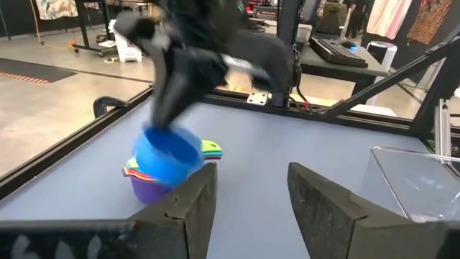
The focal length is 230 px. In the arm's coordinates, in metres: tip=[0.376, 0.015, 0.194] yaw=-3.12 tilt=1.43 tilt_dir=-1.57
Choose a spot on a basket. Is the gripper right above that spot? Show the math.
Basket: pixel (425, 179)
Going straight down, the gripper lands: below the picture
Error right in the picture ≈ 0.333 m
Error up in the picture ≈ 0.218 m
Picture right, in the arm's axes = (cos(yaw), sin(yaw)) = (cos(-3.12), sin(-3.12)) = (-1.000, -0.022)
Picture up, in the arm's axes = (-sin(yaw), cos(yaw)) = (0.022, -1.000)
Move = error right × picture right + error up × picture up = 0.333 × (-1.000, -0.022) + 0.218 × (0.022, -1.000) = (-0.328, -0.225) m
New position = tip + move = (0.376, 0.015) + (-0.328, -0.225) = (0.048, -0.210) m
Distance to move = √((-0.328)² + (-0.225)²) = 0.398 m
Lined up (within 0.02 m)? 0.398 ≥ 0.02, so no
